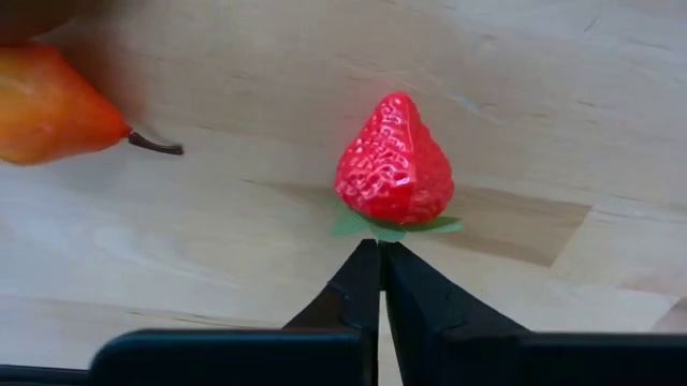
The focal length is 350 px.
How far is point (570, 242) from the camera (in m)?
0.141
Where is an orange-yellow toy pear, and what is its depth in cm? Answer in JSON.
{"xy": [54, 113], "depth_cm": 8.1}
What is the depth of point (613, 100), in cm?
10.6
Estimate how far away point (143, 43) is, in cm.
9.4
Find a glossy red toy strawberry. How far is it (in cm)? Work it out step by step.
Position in the image: (394, 161)
Endpoints: (357, 135), (449, 201)
Size in pixels = sqrt((449 - 357)^2 + (201 - 135)^2) = 113 px
Real size ≈ 3.2 cm
Depth = focal length * real size / size in pixels = 350 * 3.2 / 113 = 9.9 cm
